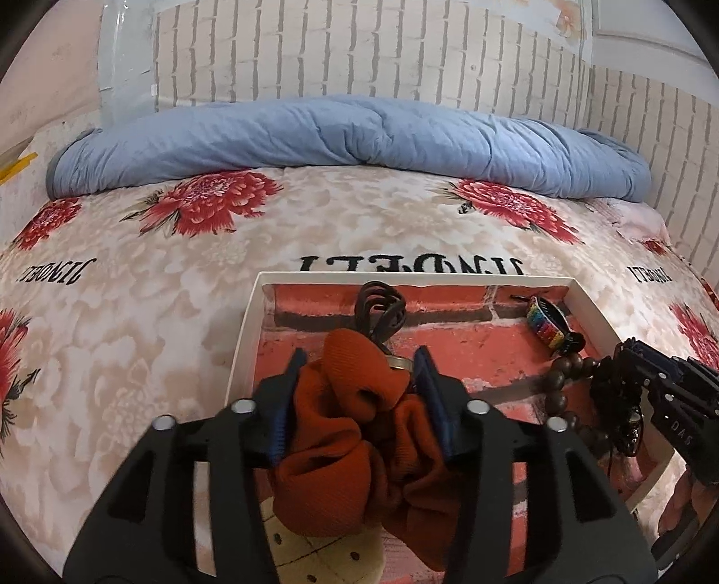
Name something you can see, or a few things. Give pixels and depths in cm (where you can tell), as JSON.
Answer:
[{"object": "rainbow band", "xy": [546, 326]}, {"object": "shallow white tray", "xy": [584, 297], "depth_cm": 23.0}, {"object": "orange scrunchie", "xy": [355, 404], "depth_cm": 9.0}, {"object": "rolled blue quilt", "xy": [360, 139], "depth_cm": 50.5}]

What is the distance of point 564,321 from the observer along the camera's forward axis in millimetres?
205

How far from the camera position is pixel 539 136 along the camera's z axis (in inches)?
22.51

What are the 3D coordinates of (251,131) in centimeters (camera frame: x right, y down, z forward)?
(-21.8, -31.2, 47.0)

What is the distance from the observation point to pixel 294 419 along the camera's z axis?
0.08 metres

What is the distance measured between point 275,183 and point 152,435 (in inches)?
18.39

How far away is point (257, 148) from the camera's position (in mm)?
483

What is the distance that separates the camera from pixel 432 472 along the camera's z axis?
68 mm

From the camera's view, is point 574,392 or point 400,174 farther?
point 400,174

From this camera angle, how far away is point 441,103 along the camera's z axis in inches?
32.17

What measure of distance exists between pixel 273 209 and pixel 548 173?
0.65 meters

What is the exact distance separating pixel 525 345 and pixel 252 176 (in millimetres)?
510

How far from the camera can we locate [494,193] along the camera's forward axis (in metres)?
0.52

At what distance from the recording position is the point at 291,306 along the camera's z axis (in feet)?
0.71

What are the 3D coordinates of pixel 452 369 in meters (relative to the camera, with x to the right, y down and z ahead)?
(0.068, 0.061, 0.189)

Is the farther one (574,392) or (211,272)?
(211,272)

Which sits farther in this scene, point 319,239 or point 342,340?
point 319,239

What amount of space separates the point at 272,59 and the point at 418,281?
0.93 m
